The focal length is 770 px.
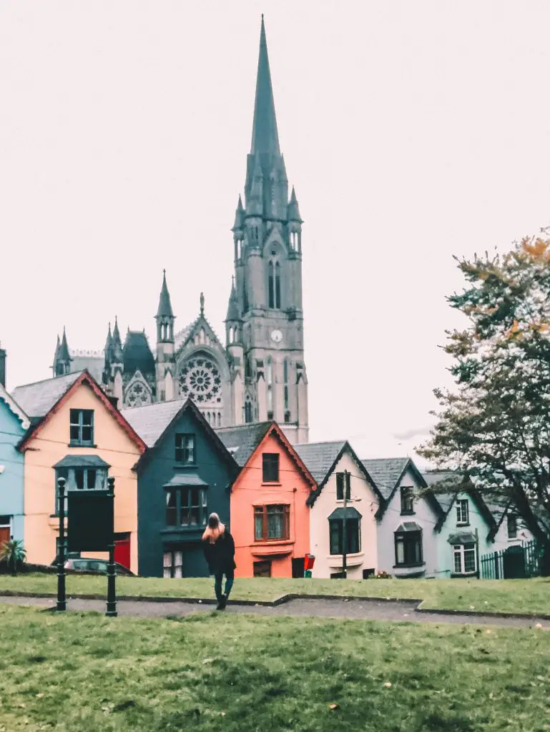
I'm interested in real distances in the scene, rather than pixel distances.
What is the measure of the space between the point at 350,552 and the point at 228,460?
8.43 meters

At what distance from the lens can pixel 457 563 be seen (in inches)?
1713

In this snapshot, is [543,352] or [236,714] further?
[543,352]

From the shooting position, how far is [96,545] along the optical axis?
1360 cm

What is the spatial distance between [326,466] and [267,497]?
419cm

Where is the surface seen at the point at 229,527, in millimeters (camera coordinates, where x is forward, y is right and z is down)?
(36312, -2138, 7685)

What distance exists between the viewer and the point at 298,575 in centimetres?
3759

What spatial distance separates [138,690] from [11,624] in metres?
4.68

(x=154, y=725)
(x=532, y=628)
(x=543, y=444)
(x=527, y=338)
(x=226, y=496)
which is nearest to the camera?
(x=154, y=725)

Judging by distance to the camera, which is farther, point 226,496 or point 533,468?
point 226,496

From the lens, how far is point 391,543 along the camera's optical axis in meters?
41.5

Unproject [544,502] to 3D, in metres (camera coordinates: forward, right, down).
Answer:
(29.28, 10.31, 5.24)

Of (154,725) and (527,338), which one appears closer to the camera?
(154,725)

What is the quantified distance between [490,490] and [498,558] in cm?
1618

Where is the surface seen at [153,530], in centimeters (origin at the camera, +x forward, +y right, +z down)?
(3406, -541, 730)

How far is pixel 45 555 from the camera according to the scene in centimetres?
3097

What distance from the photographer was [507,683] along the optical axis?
9.07 metres

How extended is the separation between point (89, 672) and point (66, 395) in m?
24.2

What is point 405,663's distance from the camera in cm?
983

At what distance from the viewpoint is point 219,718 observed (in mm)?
8047

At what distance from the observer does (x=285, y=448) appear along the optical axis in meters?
38.9

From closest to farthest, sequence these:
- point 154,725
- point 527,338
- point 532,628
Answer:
point 154,725
point 532,628
point 527,338

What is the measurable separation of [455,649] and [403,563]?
32.0 meters
